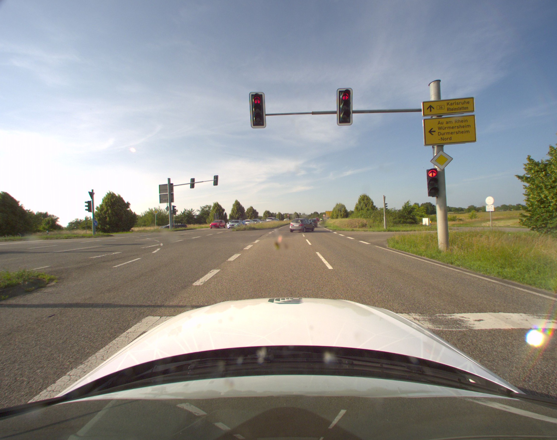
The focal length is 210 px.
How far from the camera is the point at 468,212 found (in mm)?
52309

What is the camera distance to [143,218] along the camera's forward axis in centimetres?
5810

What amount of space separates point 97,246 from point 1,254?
356 cm

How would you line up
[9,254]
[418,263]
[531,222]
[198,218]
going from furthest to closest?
1. [198,218]
2. [531,222]
3. [9,254]
4. [418,263]

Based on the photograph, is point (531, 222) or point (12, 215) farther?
point (12, 215)

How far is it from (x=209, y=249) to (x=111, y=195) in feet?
134

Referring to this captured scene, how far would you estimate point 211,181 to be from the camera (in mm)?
28211

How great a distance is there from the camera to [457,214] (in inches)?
2117

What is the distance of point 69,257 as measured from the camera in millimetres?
9078

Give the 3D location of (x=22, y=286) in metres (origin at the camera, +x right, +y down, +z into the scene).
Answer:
(-5.70, 1.46, 4.57)

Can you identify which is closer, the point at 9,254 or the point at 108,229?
the point at 9,254

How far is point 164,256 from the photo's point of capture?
877cm

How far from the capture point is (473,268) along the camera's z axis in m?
6.01

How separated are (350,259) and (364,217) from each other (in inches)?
1013

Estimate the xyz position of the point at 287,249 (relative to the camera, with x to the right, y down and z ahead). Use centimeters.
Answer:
(24, 151, 1045)

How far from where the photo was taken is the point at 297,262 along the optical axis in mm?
7275

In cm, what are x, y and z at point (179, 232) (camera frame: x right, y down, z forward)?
(-1251, 171, 2546)

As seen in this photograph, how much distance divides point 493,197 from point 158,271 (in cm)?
2053

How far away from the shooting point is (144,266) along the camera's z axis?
6.98 m

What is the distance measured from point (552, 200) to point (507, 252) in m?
8.16

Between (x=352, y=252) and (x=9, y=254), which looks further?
(x=9, y=254)

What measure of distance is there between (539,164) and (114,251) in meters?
23.1

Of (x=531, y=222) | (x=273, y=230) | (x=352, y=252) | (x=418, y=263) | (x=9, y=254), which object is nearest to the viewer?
(x=418, y=263)
